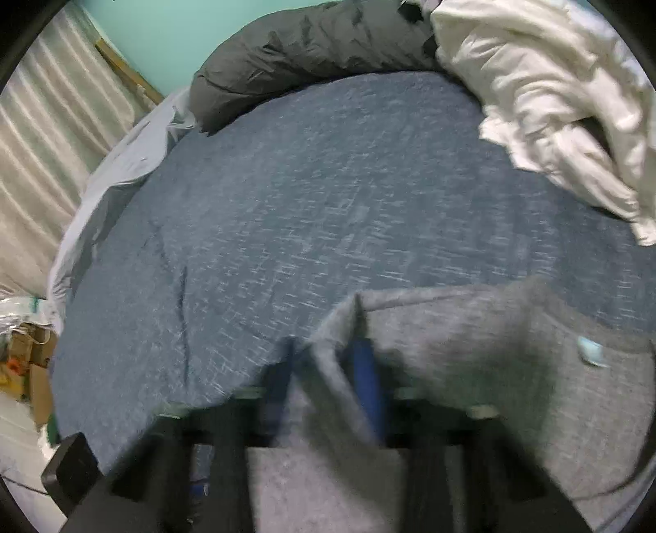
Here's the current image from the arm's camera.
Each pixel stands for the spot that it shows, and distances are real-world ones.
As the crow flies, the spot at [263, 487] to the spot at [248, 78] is 27.9 inches.
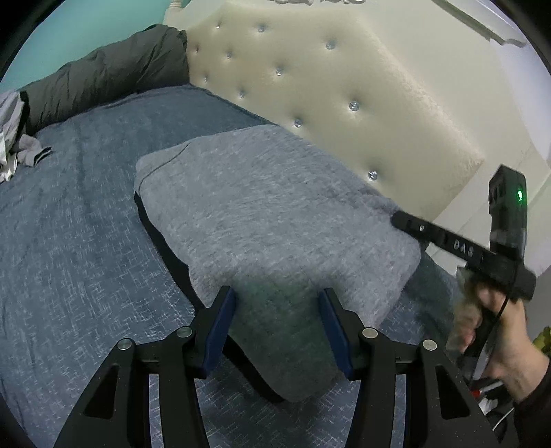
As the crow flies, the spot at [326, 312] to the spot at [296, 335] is 1.1 inches.
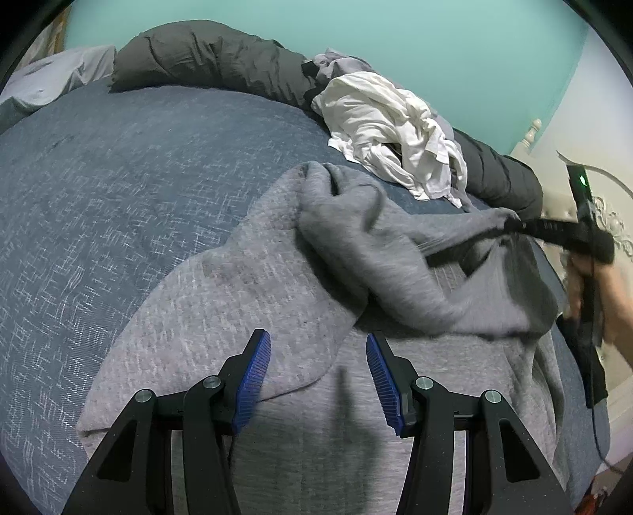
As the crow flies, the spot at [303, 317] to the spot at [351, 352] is 2.2 inches.
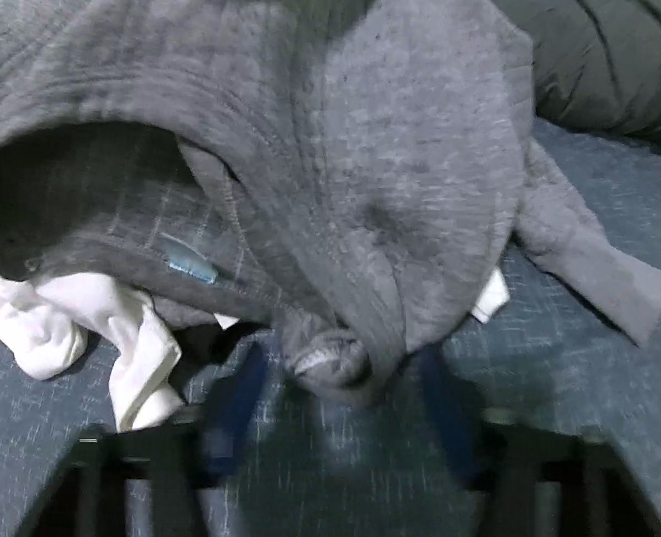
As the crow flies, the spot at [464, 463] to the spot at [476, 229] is 3.5 inches.
